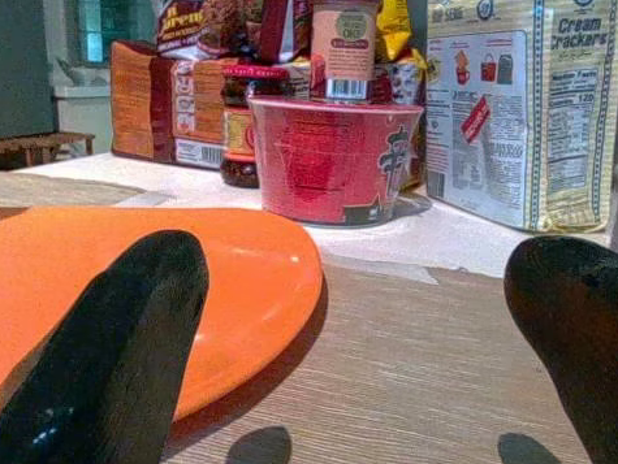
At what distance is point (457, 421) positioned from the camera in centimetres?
16.1

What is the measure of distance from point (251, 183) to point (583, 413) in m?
0.41

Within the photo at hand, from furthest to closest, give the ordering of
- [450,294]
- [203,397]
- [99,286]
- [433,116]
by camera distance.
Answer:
[433,116], [450,294], [203,397], [99,286]

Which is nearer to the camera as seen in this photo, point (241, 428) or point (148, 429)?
point (148, 429)

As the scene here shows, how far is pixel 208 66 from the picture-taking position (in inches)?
20.11

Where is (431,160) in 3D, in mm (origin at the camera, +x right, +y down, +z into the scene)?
(109, -64, 463)

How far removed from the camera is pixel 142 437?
0.07 meters

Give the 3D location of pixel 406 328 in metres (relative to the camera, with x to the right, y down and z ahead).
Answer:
(0.041, 0.040, 0.221)

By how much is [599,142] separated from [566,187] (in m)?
0.04

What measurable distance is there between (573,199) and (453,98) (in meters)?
0.12

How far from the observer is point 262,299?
0.22 metres

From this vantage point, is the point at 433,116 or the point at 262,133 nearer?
the point at 262,133

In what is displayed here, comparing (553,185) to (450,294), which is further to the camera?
(553,185)

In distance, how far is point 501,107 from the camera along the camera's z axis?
36.1cm

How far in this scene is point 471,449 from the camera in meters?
0.15

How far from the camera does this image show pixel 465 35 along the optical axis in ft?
1.25

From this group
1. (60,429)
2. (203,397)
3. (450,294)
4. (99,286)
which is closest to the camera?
(60,429)

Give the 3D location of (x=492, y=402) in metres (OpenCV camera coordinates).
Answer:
(0.060, 0.055, 0.171)

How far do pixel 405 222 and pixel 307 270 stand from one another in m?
0.17

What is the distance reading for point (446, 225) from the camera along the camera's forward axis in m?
0.39

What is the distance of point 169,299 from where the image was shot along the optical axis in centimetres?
8.2

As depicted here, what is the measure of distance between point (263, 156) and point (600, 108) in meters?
0.24
